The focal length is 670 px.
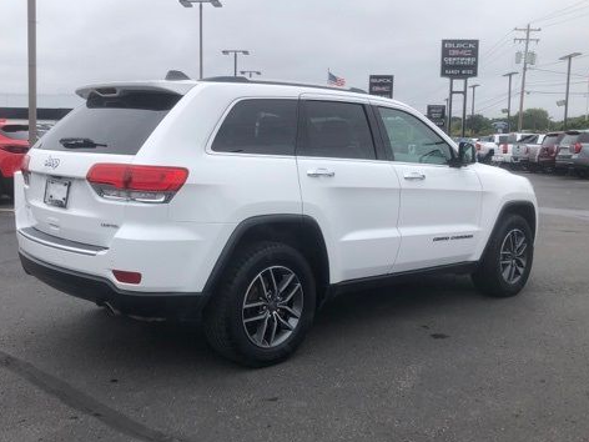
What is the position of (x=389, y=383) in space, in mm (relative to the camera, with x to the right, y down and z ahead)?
(596, 1017, 4185)

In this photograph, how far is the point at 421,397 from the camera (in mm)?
3990

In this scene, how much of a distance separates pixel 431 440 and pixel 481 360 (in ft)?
4.38

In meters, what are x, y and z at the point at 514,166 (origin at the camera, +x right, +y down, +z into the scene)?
(10.20, -2.51, 31.31)

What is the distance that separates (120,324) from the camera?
205 inches

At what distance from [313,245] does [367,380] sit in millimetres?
960

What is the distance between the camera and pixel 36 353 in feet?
14.9

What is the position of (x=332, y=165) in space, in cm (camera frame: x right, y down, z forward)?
(26, -38, 463)

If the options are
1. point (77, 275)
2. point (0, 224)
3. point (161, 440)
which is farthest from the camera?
point (0, 224)

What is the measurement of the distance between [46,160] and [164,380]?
1.63 m

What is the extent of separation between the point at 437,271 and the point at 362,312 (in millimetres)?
726

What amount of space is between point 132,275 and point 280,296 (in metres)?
1.06

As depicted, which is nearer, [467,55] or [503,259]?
[503,259]

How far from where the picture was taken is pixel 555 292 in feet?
21.7

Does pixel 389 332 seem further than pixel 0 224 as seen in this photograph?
No

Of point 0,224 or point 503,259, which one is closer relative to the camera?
point 503,259

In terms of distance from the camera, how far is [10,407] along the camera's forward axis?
12.1 ft

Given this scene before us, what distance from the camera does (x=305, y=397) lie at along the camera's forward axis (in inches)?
156

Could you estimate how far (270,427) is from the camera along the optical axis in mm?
3556

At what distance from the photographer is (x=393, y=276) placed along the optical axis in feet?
17.0

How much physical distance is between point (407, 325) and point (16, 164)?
30.5 ft

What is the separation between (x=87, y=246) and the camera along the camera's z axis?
398 cm

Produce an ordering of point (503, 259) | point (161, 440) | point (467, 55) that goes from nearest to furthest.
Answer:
point (161, 440)
point (503, 259)
point (467, 55)
